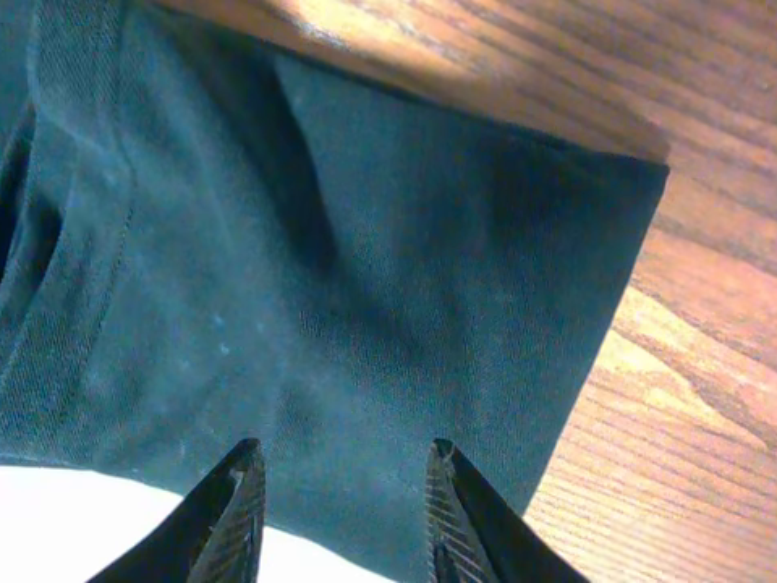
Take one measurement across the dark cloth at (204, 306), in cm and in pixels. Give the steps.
Actual size ≈ 14.5 cm
Edge pixels: (164, 487), (264, 44)
Size in pixels = sqrt((264 - 164)^2 + (487 - 44)^2) = 454 px
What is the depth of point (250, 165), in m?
0.138
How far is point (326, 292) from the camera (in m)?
0.145
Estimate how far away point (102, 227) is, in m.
0.153
